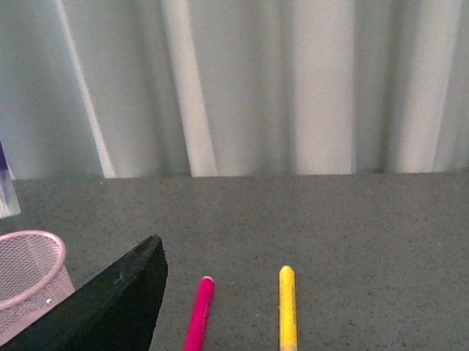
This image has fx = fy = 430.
Prompt: Would you say the pink pen at [194, 326] is less than 70 centimetres from the gripper's fingertips? Reply YES or NO.
Response: YES.

Prompt: How far forward is the pink cup at [8, 285], measured from the fingertips along where the gripper points?
Response: Around 18.6 centimetres to go.

Prompt: left/right distance from the fingertips to the pink cup at [8, 285]
Response: Around 26.1 centimetres left.

